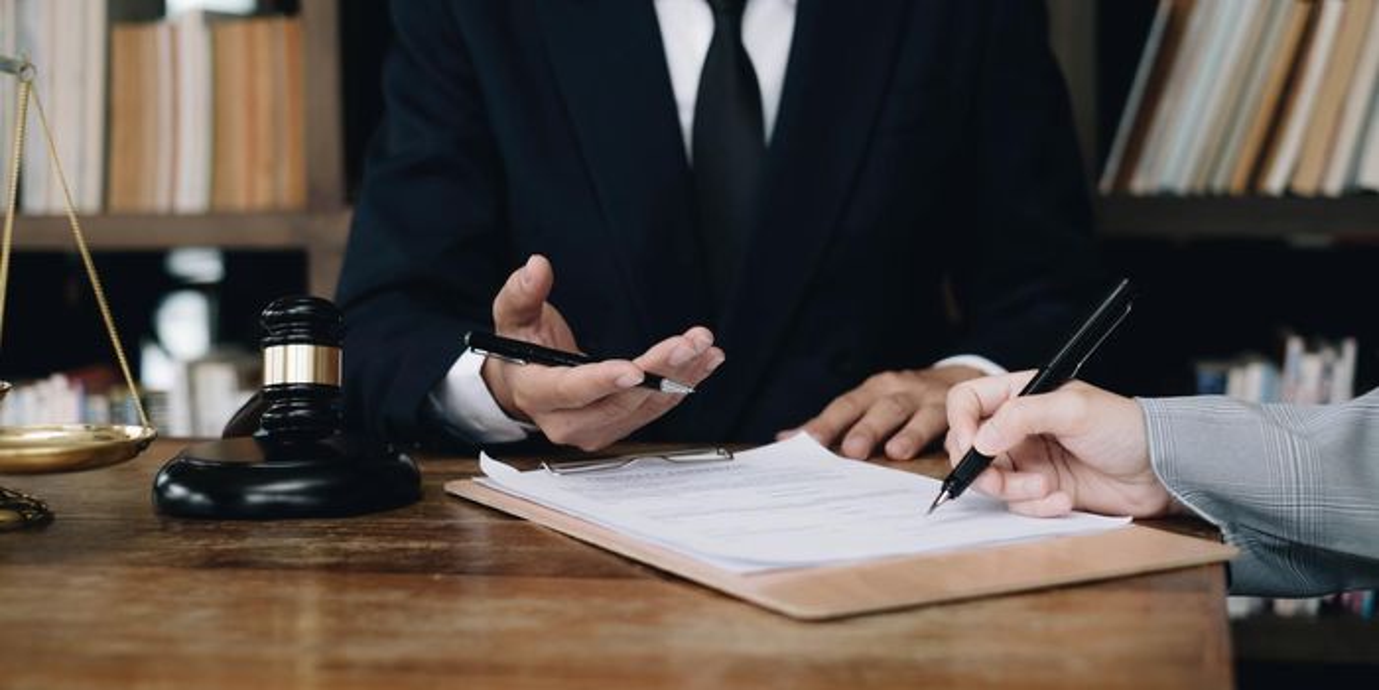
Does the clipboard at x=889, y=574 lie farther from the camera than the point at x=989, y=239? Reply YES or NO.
NO
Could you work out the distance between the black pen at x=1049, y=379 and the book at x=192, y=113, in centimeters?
Roughly 115.3 cm
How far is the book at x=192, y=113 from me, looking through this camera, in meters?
Roughly 1.954 m
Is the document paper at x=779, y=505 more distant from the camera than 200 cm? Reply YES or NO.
NO
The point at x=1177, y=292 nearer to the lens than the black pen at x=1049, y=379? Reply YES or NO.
NO
